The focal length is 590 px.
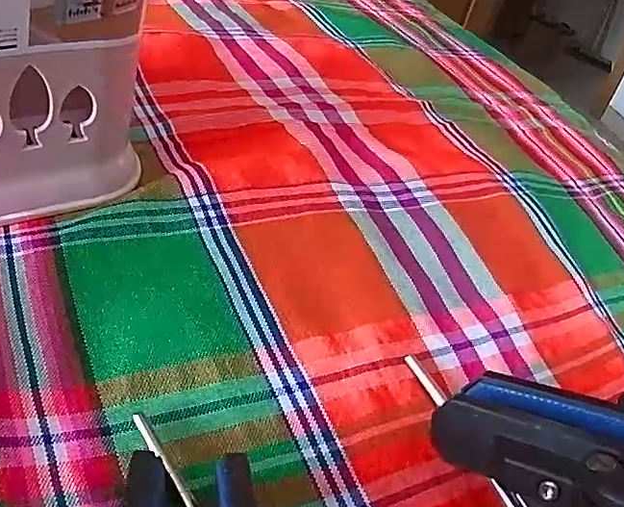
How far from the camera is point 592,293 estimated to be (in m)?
0.218

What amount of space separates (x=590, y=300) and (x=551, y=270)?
2.0 centimetres

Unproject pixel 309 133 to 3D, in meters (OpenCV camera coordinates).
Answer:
(0.000, -0.048, 0.234)

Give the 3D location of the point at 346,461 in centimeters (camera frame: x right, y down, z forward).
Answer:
(1.0, 5.0, 13.8)

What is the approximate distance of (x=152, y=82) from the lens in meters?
0.239

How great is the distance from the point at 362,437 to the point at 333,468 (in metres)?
0.013

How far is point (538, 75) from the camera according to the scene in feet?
8.943

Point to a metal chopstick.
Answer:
[177,480]

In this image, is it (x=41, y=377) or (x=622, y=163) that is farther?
(x=622, y=163)

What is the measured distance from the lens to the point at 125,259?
0.161m

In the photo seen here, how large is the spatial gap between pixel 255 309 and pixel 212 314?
1.3 centimetres

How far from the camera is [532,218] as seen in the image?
0.786ft

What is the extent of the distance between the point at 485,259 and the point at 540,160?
111 mm

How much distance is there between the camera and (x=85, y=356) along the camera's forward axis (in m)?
0.136

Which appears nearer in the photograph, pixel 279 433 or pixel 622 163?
pixel 279 433

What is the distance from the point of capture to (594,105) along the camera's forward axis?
2682 millimetres

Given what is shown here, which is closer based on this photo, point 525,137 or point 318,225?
point 318,225

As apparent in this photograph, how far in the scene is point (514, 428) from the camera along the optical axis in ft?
0.433
